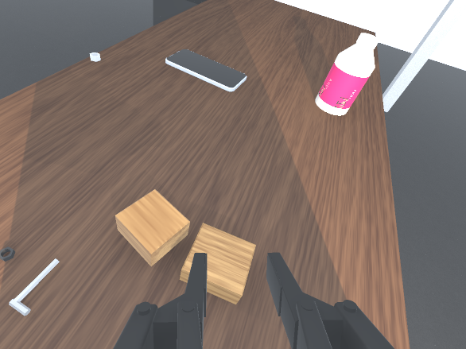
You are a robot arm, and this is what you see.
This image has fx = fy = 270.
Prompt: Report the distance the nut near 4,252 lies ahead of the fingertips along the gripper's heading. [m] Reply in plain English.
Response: The nut near 4,252 lies ahead of the gripper tips, along the gripper axis, by 0.094 meters.

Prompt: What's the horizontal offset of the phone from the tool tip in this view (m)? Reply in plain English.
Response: Compared with the fingertips, the phone sits off to the side by 0.020 meters left.

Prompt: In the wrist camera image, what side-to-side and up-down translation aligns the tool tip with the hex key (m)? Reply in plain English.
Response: Lining up the fingers on the hex key means moving them 0.162 meters left and 0.069 meters down.

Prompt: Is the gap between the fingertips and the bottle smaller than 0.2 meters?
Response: Nope

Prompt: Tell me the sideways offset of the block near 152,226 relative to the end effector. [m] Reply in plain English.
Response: Taken left-right from the claw, the block near 152,226 is located 0.066 meters left.

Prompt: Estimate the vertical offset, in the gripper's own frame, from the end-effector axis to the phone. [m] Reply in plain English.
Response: Aligning the fingers with the phone, as seen in the wrist camera, takes a vertical move of 0.141 meters up.

